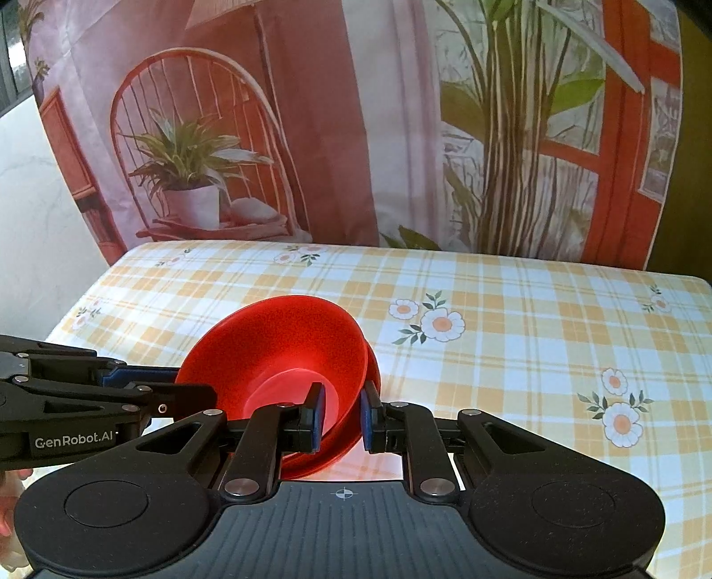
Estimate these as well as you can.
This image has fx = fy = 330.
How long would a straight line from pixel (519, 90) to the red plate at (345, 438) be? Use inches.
Just about 14.4in.
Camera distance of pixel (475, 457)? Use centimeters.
Looks like 7.0cm.
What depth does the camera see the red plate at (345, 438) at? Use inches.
I'd estimate 5.3in.
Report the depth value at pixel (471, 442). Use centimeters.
About 7.5cm from the camera.
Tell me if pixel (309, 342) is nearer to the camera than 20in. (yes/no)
Yes
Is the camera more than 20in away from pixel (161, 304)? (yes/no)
No
